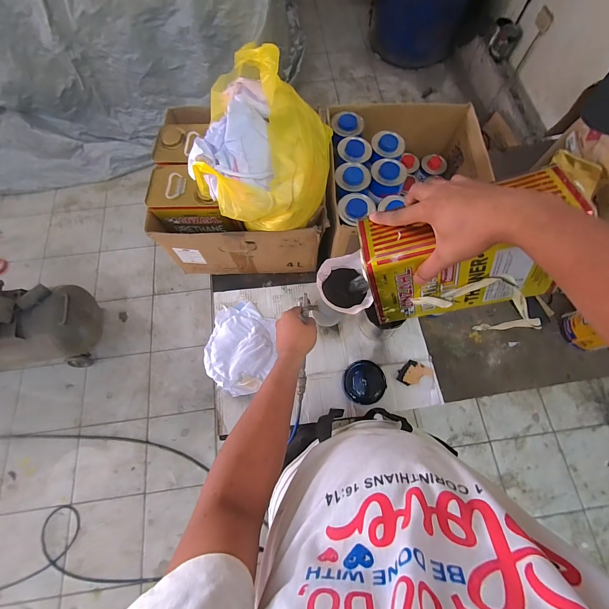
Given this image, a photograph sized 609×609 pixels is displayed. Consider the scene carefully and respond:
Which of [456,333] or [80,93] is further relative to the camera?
[80,93]

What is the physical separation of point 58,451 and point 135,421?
1.026 ft

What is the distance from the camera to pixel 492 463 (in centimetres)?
127.3

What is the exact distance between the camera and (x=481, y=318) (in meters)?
0.786

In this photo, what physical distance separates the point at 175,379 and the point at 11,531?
79.1 centimetres

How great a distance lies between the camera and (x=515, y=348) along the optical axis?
769mm

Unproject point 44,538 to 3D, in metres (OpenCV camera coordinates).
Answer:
(-1.002, 0.902, 1.134)

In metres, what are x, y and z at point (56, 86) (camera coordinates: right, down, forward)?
(-1.249, -1.101, 1.483)

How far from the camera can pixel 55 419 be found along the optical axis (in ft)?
4.210

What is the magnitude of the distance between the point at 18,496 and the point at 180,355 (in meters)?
0.796

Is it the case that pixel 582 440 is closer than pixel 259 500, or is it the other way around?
pixel 259 500

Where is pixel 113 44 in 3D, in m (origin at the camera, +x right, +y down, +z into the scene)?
(-0.898, -1.221, 1.380)

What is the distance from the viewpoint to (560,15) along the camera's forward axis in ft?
4.724

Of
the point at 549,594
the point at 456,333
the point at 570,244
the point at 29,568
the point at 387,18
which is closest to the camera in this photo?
the point at 549,594

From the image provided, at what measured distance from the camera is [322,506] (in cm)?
31.8

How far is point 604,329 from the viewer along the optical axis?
0.263 meters

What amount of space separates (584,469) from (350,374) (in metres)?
1.372

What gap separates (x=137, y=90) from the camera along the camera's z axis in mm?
1565

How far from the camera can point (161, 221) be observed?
63.9 centimetres

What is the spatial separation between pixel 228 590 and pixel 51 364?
1527mm

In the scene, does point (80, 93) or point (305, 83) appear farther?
point (305, 83)

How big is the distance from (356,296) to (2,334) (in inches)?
48.14

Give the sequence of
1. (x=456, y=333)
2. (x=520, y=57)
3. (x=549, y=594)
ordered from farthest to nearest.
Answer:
(x=520, y=57)
(x=456, y=333)
(x=549, y=594)
